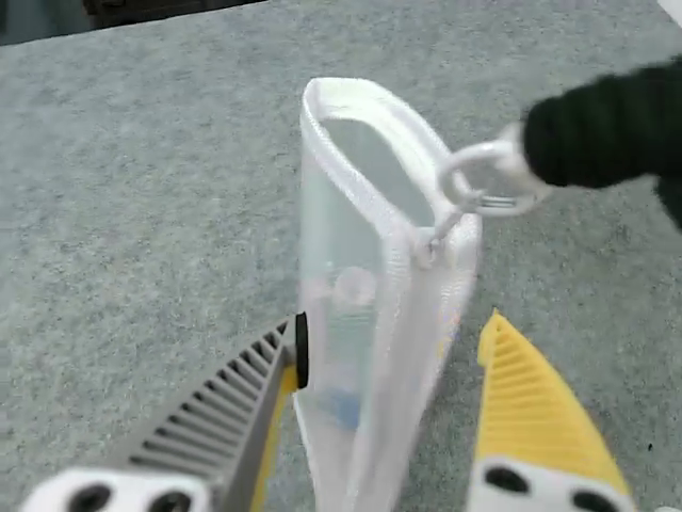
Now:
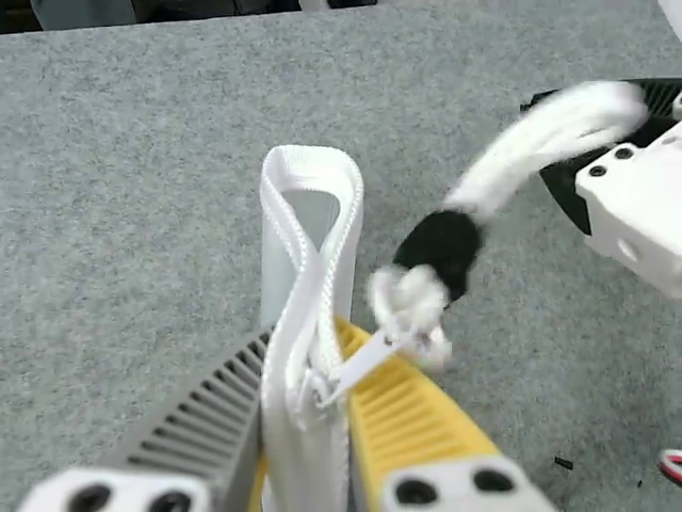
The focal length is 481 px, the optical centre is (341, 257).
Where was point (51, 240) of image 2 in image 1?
[19, 262]
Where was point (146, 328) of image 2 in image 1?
[126, 342]
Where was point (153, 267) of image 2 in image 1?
[129, 279]
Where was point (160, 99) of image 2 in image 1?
[123, 105]
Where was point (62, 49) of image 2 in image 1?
[19, 63]
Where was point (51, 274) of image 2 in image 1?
[22, 298]
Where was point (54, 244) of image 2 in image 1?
[23, 266]
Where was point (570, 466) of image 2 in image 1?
hidden
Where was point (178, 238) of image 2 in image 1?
[152, 246]
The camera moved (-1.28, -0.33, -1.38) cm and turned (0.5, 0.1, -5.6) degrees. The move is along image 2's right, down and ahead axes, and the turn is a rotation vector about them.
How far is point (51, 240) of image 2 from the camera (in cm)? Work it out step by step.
In image 1: (19, 262)
Lens distortion: small
Corrected for the turn = (19, 262) rotated by (-0.5, -0.1, 5.6) degrees = (19, 235)
Parallax in x = 19 - 51 = -32 px
Pixels from centre = 19 - 341 = -322 px
Depth = (focal length * move right - pixels from centre * move ahead) / parallax = (481 * (-1.28) - (-322) * (-1.38)) / (-32) = (-615.68 - 444.36) / (-32) = -1060.04 / (-32) = 33.1 cm
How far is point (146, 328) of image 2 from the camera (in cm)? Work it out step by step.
In image 1: (126, 342)
Lens distortion: small
Corrected for the turn = (126, 342) rotated by (-0.5, -0.1, 5.6) degrees = (117, 325)
Parallax in x = 117 - 146 = -29 px
Pixels from centre = 117 - 341 = -224 px
Depth = (focal length * move right - pixels from centre * move ahead) / parallax = (481 * (-1.28) - (-224) * (-1.38)) / (-29) = (-615.68 - 309.12) / (-29) = -924.8 / (-29) = 31.9 cm
